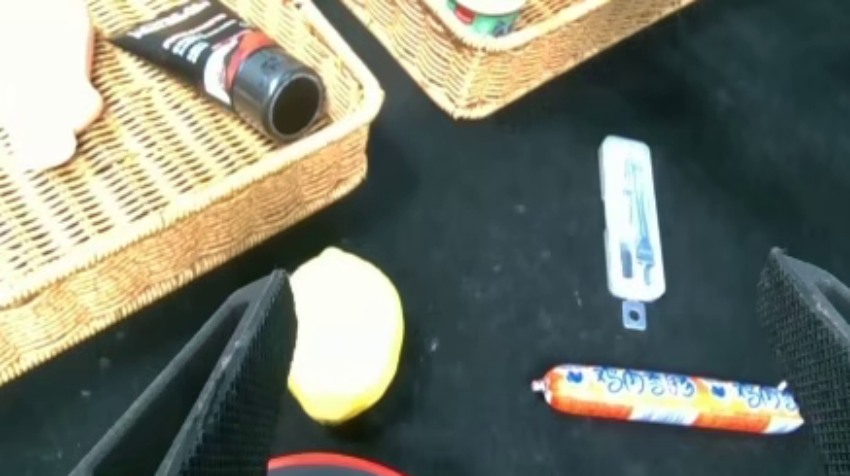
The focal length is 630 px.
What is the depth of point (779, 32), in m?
0.580
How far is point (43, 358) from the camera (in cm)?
30.6
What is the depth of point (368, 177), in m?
0.402
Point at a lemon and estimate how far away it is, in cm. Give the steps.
Location: (345, 337)
Opposite edges: (346, 251), (346, 422)
Size in pixels = 422 - 251 = 171 px
Real size ≈ 8.4 cm
Depth = focal length * real size / size in pixels = 630 * 8.4 / 171 = 30.9 cm
